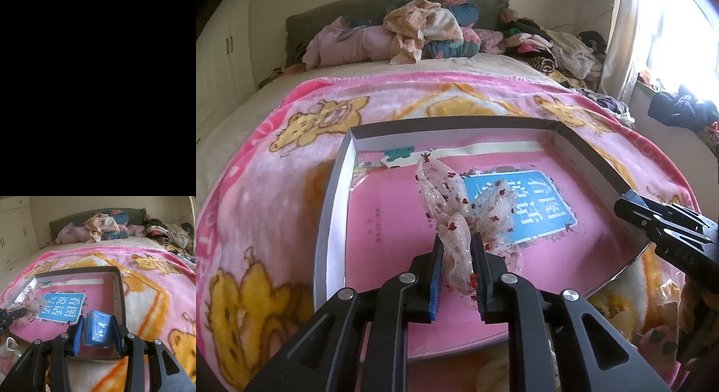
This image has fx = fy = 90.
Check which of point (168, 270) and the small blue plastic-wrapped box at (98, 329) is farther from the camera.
point (168, 270)
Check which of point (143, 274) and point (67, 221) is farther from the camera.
point (67, 221)
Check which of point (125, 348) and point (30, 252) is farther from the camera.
point (30, 252)
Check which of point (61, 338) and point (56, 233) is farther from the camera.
point (56, 233)
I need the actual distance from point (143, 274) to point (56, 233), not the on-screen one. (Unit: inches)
87.5in
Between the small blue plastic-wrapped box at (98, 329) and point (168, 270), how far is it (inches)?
13.7in
